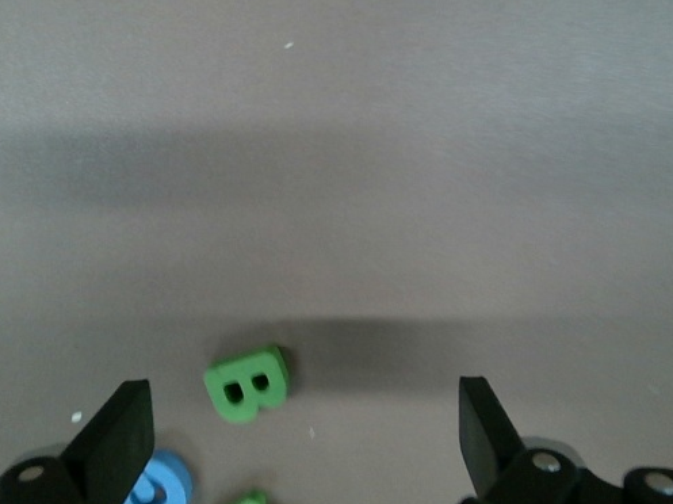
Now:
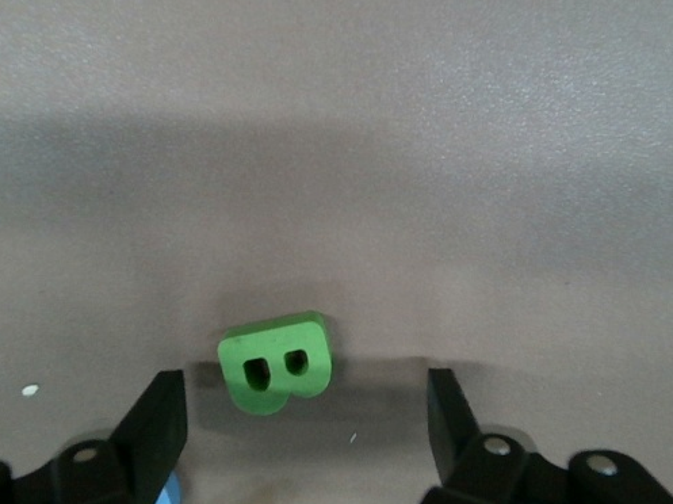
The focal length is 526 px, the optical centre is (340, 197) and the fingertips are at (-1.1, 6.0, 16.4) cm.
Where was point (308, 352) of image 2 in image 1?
[268, 377]
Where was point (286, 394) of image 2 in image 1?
[255, 407]
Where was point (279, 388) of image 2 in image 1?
[250, 403]
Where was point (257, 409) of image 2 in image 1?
[236, 418]
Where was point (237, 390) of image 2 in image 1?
[220, 404]
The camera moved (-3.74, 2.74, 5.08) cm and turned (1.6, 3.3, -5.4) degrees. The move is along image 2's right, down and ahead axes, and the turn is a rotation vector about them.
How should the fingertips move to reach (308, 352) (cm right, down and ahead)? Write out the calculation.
Same point in image 1: (268, 377)
Lens distortion: small
Without the rotation = (268, 377) rotated by (-1.6, -3.3, 5.4) degrees = (218, 386)
Parallax in x = 218 - 308 = -90 px
Pixels from centre = 218 - 340 = -122 px
Depth = (focal length * move right - pixels from centre * move ahead) / parallax = (526 * (-3.74) - (-122) * 5.08) / (-90) = (-1967.24 - (-619.76)) / (-90) = -1347.48 / (-90) = 15.0 cm
Right of the camera = (x - centre x) * depth / focal length = (308 - 340) * 15.0 / 526 = -0.9 cm
Down from the camera = (y - centre y) * depth / focal length = (352 - 197) * 15.0 / 526 = 4.4 cm
Offset = (right, down, depth) - fingertips = (-0.9, 4.4, 15.0) - (-1.1, 6.0, 16.4) = (0.2, -1.6, -1.4) cm
Between the fingers? maybe
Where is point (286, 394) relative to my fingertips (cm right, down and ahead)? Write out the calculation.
Same point in image 1: (255, 407)
Lens distortion: small
Without the rotation = (255, 407) rotated by (-1.6, -3.3, 5.4) degrees = (202, 416)
Parallax in x = 202 - 286 = -84 px
Pixels from centre = 202 - 340 = -138 px
Depth = (focal length * move right - pixels from centre * move ahead) / parallax = (526 * (-3.74) - (-138) * 5.08) / (-84) = (-1967.24 - (-701.04)) / (-84) = -1266.2 / (-84) = 15.1 cm
Right of the camera = (x - centre x) * depth / focal length = (286 - 340) * 15.1 / 526 = -1.6 cm
Down from the camera = (y - centre y) * depth / focal length = (394 - 197) * 15.1 / 526 = 5.7 cm
Offset = (right, down, depth) - fingertips = (-1.6, 5.7, 15.1) - (-1.1, 6.0, 16.4) = (-0.5, -0.3, -1.3) cm
Between the fingers? yes
